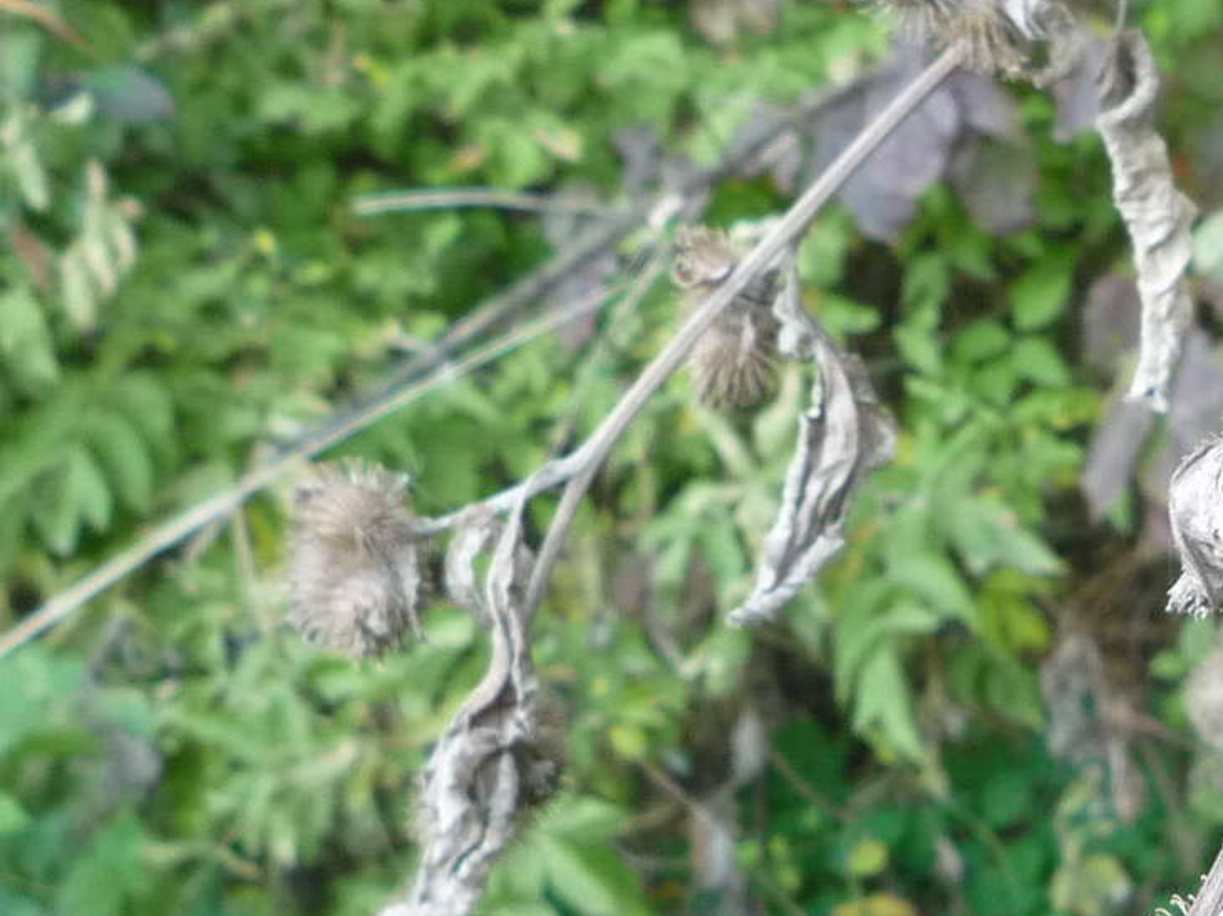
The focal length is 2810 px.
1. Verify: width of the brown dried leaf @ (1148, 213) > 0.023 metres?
no
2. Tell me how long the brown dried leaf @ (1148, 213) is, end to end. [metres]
0.050
